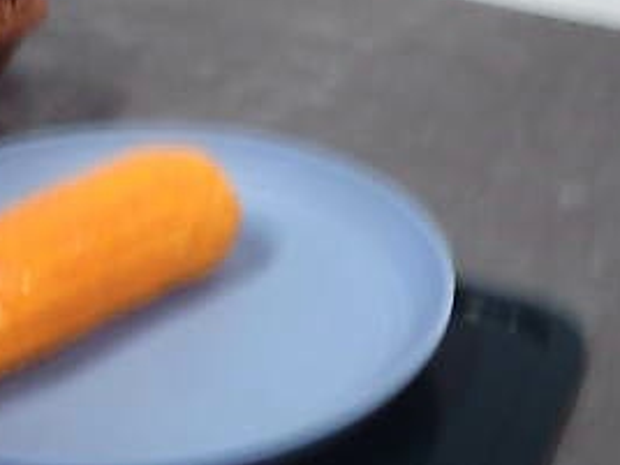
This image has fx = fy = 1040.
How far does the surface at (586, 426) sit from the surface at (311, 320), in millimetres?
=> It comes to 100 millimetres.
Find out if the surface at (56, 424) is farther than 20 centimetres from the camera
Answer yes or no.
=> yes
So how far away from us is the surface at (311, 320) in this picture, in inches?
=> That's 14.2 inches.
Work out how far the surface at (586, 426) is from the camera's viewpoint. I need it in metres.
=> Depth: 0.332 metres.
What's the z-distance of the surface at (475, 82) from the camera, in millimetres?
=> I'd estimate 596 millimetres.
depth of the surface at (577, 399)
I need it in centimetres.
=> Estimated at 34.5 centimetres.
